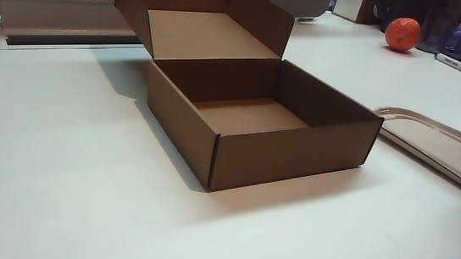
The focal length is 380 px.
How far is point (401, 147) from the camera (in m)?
0.50
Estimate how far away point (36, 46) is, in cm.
62.4
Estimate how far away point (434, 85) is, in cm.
74.8
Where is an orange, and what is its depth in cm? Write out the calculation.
Position in the image: (402, 34)
Opposite edges: (403, 17), (403, 52)
Apparent size = 52 - 17 = 35 px
Real size ≈ 8.0 cm
Distance from the camera = focal length × real size / apparent size = 380 × 8.0 / 35 = 86.9 cm
